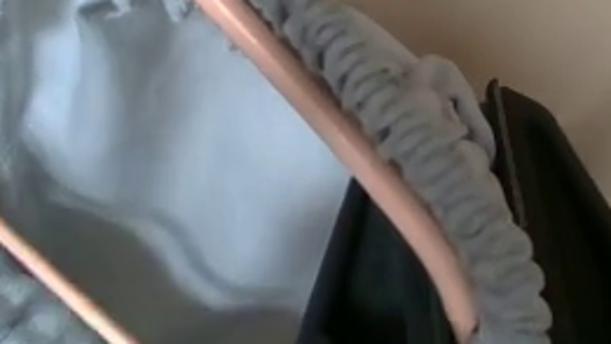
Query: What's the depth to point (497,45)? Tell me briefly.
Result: It's roughly 746 mm from the lens.
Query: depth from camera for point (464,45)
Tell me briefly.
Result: It's 760 mm away.
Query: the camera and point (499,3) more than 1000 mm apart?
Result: No.
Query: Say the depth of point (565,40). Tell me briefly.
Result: Estimated at 705 mm.
